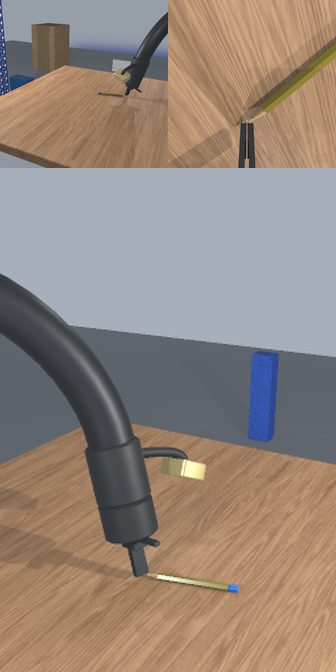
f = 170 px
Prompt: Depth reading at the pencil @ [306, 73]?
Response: 125 mm from the camera.

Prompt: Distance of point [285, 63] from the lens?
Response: It's about 126 mm away.

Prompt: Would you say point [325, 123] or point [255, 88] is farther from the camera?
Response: Point [325, 123] is farther.

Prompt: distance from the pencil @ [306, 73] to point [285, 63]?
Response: Approximately 16 mm.

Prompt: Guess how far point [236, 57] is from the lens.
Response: Its depth is about 114 mm.

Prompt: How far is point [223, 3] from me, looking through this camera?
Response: Its depth is about 99 mm.

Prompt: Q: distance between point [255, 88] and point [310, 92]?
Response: That's roughly 49 mm.

